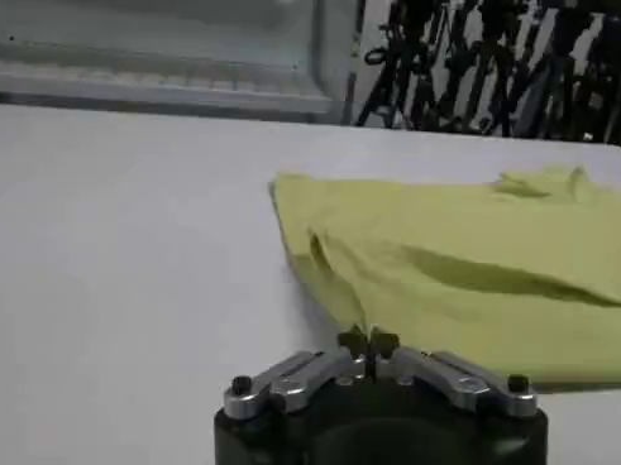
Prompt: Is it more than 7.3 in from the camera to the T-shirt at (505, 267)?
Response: Yes

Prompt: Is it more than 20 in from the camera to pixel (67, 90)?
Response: Yes

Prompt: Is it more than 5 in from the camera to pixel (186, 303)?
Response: Yes

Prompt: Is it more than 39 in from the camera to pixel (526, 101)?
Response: Yes

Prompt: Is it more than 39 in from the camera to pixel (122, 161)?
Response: No

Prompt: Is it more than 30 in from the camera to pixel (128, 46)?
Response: Yes

